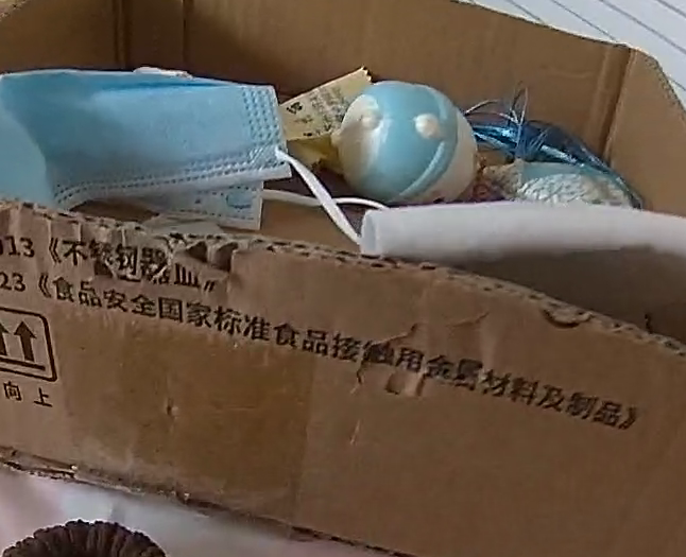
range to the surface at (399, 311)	13.8 cm.
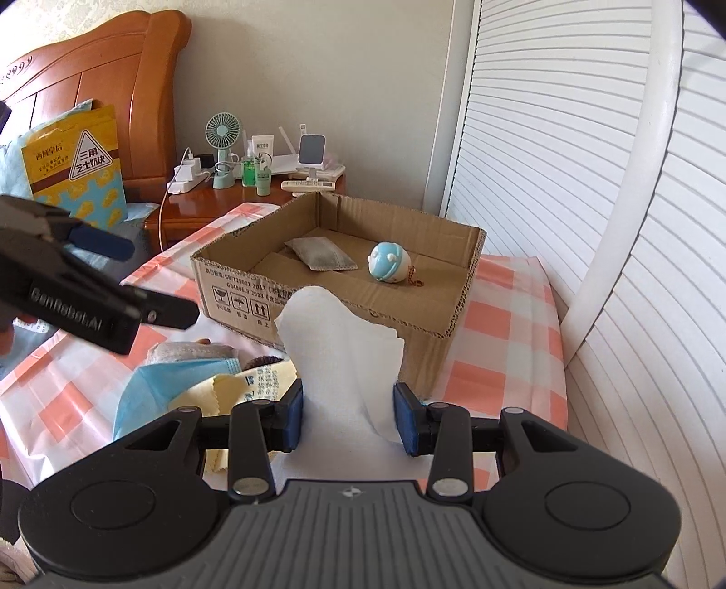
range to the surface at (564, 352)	37.9 cm.
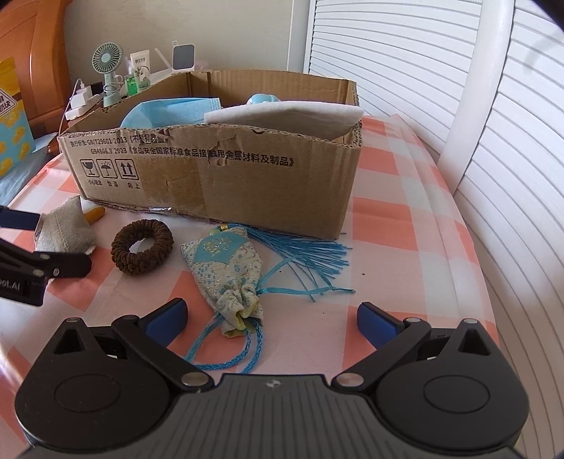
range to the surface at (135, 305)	14.9 cm.
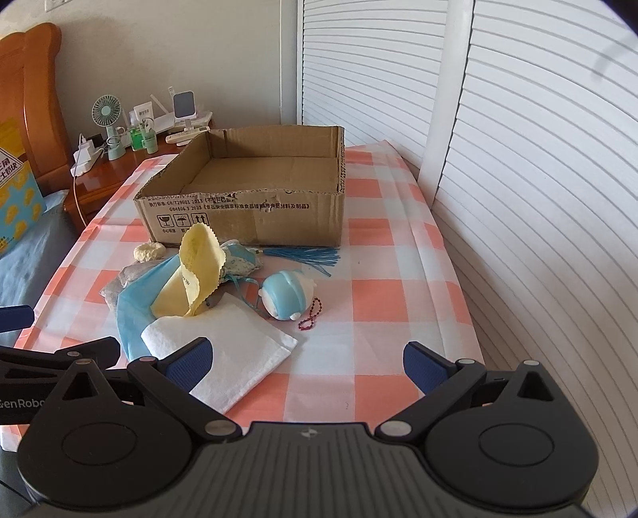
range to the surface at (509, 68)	23.6 cm.
